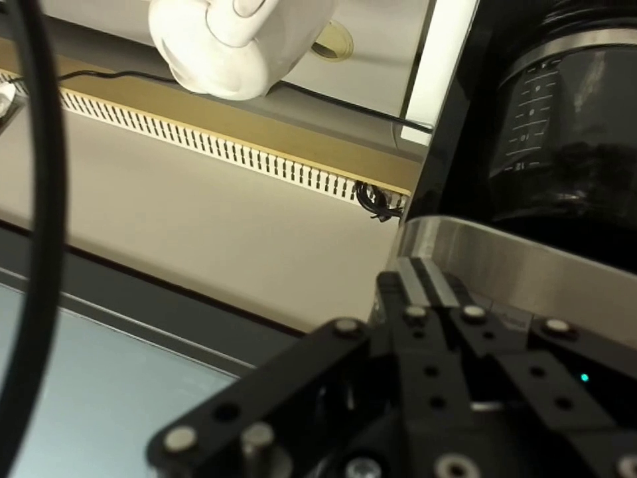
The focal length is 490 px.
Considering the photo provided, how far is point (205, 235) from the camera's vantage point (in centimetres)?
69.9

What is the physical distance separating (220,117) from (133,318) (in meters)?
0.309

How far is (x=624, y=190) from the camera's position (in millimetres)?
262

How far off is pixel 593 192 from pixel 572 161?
22 millimetres

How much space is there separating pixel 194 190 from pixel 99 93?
0.206 m

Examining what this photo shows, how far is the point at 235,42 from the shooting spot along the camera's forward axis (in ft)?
1.240

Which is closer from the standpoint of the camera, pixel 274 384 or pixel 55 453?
pixel 274 384

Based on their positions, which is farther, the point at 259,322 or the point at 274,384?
the point at 259,322

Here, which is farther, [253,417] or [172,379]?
[172,379]

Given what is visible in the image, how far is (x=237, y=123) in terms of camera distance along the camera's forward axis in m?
0.711

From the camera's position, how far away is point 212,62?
40.7 centimetres

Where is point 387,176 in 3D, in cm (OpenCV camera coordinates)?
(9.5, -8.6, 66.4)

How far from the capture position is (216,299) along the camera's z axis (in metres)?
0.657

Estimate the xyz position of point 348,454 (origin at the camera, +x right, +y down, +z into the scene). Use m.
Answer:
(0.006, 0.040, 0.091)

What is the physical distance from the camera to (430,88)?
482 mm

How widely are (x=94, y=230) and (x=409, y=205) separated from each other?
1.792ft

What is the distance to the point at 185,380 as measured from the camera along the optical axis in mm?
654
